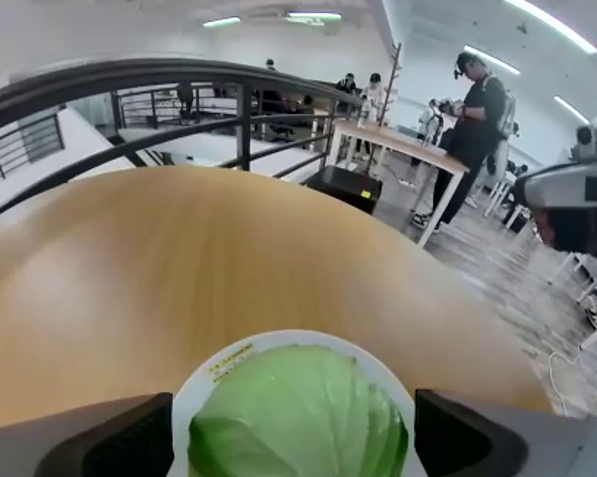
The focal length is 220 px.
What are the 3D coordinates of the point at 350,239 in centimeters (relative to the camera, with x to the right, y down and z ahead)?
(6.3, 0.0, 26.5)

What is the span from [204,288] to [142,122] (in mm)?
6726

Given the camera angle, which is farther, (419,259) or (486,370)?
(419,259)

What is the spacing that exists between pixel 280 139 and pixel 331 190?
3.143 meters

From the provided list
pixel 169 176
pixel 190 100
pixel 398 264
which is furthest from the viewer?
pixel 190 100

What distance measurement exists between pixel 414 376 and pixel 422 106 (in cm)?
649.2

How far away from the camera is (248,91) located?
2.911 ft

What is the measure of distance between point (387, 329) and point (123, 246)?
0.267m

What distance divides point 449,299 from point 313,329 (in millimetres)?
166

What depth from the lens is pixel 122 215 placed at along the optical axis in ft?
0.787

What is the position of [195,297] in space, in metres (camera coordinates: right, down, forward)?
(-0.082, 0.045, 0.161)

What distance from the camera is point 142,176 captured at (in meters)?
0.341

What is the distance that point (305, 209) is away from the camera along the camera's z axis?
30.5cm

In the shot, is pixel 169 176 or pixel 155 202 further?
pixel 169 176

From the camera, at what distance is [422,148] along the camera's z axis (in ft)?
4.615

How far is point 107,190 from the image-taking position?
0.961ft

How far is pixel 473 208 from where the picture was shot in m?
3.293

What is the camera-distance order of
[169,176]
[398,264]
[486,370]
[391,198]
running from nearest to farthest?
[486,370] → [398,264] → [169,176] → [391,198]

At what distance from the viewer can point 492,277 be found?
177.7 cm

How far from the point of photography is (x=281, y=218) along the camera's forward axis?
27.7cm

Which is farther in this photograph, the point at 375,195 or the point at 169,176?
the point at 375,195

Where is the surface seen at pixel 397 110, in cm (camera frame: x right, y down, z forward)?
(242.5, -330.9, 512.4)

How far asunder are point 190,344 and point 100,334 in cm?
7.3
